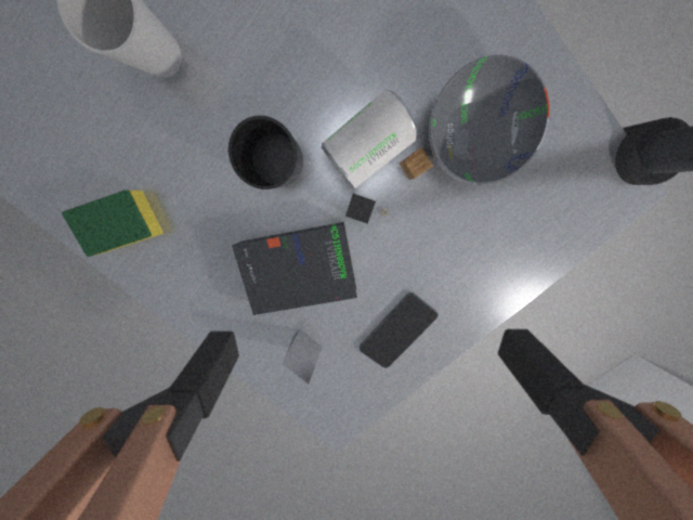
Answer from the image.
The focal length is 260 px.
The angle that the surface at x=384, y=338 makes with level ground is 0°.
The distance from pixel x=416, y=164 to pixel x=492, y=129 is 13 centimeters.
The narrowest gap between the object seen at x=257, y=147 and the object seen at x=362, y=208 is 8 centimeters.
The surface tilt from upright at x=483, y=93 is 55°.
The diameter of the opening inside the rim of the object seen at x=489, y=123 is 14 centimeters.
